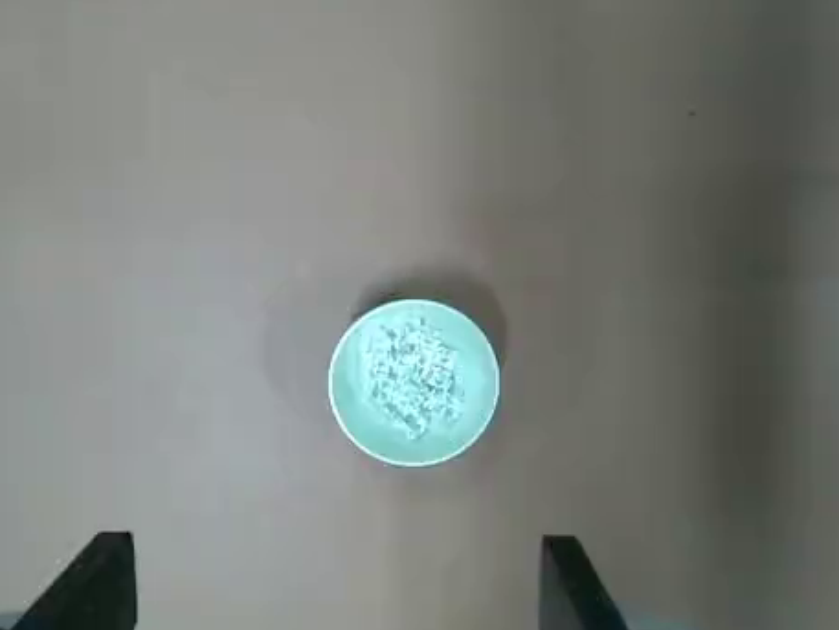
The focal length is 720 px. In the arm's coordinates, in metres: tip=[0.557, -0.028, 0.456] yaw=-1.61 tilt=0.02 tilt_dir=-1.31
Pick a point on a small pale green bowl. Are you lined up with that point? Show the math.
Small pale green bowl: at (369, 430)
Going straight down, the gripper lands at: (366, 319)
Offset right in the picture ~ 0.002 m
Offset up in the picture ~ -0.095 m
Picture right, in the arm's axes = (cos(yaw), sin(yaw)) = (cos(-1.61), sin(-1.61)) = (-0.039, -0.999)
Picture up, in the arm's axes = (-sin(yaw), cos(yaw)) = (0.999, -0.039)
Move = offset right * picture right + offset up * picture up = 0.002 * (-0.039, -0.999) + (-0.095) * (0.999, -0.039) = (-0.095, 0.002) m
Goal = tip + move = (0.557, -0.028) + (-0.095, 0.002) = (0.462, -0.026) m
Length of the move = sqrt((-0.095)**2 + 0.002**2) = 0.095 m
Lined up (within 0.02 m)? 0.095 >= 0.02, so no
